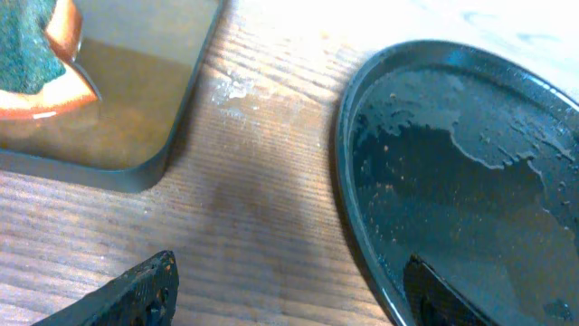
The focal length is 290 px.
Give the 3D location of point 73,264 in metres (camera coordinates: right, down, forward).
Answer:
(-0.112, 0.052, 0.149)

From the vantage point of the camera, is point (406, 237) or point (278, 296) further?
point (406, 237)

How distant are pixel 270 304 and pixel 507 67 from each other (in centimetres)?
36.8

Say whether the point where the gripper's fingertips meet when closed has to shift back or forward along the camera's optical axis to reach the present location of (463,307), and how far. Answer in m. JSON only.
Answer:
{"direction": "back", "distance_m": 0.028}

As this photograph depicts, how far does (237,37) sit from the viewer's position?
26.9 centimetres

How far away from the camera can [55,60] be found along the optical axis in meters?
0.164

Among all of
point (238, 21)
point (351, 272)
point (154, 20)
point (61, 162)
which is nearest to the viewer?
point (61, 162)

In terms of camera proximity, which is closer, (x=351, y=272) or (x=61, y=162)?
(x=61, y=162)

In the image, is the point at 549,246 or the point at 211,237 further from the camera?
the point at 549,246

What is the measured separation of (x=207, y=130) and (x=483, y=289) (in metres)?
0.226

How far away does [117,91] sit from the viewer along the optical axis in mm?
202

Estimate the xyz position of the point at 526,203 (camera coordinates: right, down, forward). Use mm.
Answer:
(210, 35, 260)

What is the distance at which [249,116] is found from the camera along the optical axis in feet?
0.746

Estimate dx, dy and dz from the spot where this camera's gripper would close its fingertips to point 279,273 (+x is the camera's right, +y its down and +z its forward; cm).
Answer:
(-0.6, 3.1, 8.0)

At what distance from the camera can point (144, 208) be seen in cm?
17.3

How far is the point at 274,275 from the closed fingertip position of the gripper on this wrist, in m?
0.085

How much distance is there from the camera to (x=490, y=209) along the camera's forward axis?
0.244m

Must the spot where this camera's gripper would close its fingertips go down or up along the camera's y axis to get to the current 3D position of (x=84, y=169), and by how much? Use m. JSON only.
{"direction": "up", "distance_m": 0.030}

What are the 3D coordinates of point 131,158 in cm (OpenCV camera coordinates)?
(-9.9, -0.4, 18.1)

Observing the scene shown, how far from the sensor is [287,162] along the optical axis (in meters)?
0.216

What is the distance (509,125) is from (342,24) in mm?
209

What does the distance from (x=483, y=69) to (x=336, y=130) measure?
23.5 centimetres

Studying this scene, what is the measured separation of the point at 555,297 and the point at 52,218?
341 millimetres

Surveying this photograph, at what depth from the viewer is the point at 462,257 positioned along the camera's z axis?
0.213 m

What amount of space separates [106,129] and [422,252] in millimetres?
228

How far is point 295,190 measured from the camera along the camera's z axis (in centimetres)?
20.6

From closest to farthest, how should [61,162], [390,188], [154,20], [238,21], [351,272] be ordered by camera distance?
[61,162] → [351,272] → [390,188] → [154,20] → [238,21]
